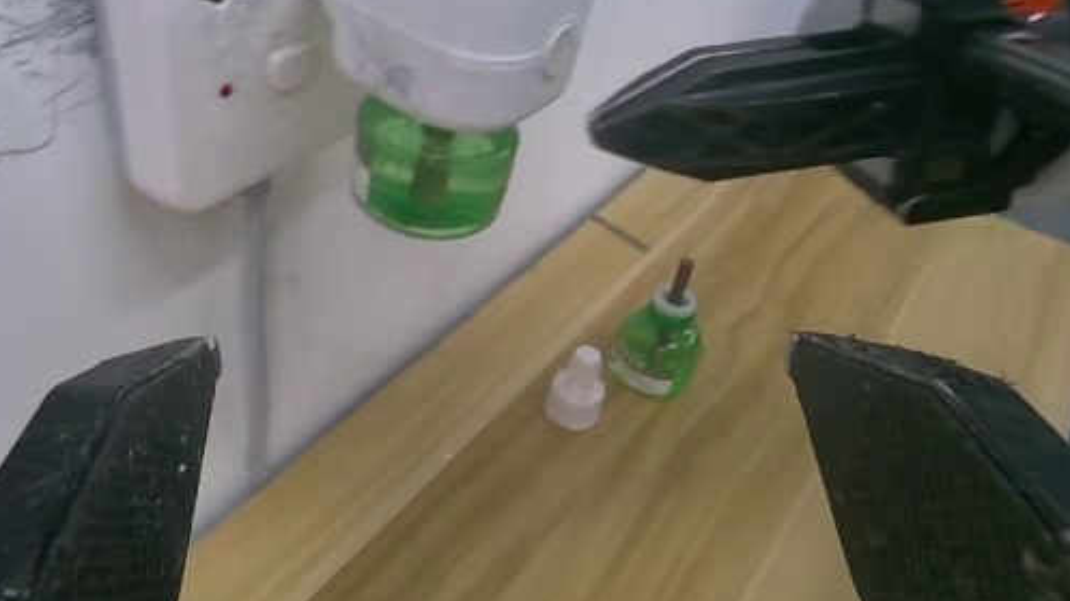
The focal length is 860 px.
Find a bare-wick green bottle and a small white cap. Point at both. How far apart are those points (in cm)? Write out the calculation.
Bare-wick green bottle: at (655, 343), depth ≈ 43.1 cm
Small white cap: at (575, 388), depth ≈ 41.2 cm
Offset across the image ≈ 4.8 cm
Depth offset = 43.1 - 41.2 = 1.9 cm
Total distance = √(offset across the image² + depth offset²) = √(4.8² + 1.9²) = 5.2 cm
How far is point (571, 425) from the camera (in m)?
0.422
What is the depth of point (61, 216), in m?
0.225
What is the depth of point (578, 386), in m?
0.411
